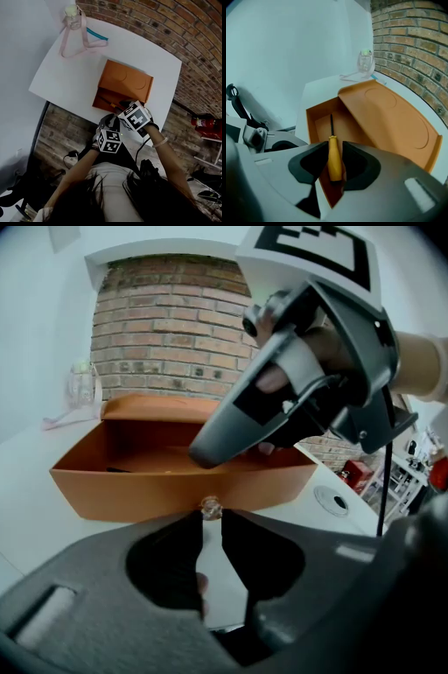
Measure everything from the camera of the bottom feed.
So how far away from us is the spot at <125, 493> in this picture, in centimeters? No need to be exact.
8 centimeters

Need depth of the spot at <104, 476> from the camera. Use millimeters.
67 millimeters

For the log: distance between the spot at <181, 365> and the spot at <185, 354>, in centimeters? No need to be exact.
4 centimeters

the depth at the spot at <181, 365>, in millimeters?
461 millimeters

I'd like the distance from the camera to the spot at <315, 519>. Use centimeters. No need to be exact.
14 centimeters

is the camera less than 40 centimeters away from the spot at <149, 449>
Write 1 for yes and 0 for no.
1

